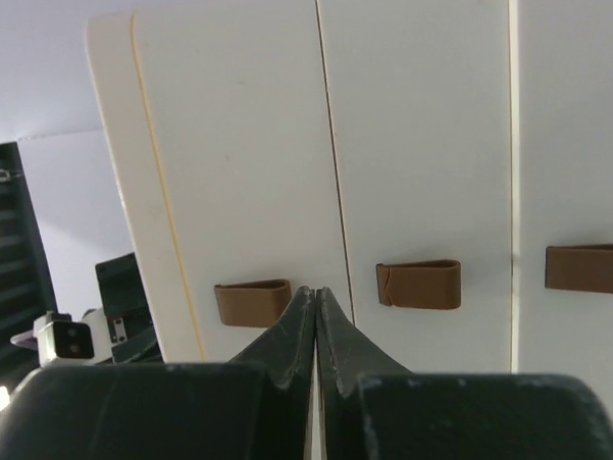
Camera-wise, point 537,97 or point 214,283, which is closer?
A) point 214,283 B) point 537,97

B

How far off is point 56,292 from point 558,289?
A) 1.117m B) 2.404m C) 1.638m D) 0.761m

A

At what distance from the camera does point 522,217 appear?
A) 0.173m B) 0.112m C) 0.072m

A

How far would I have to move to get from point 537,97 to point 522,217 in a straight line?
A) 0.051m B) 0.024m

A

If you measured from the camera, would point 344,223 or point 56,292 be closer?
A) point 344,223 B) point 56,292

A

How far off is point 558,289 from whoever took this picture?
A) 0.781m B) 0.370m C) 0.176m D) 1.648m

C

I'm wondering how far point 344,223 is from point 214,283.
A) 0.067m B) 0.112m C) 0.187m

A

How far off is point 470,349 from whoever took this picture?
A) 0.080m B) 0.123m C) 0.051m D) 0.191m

D

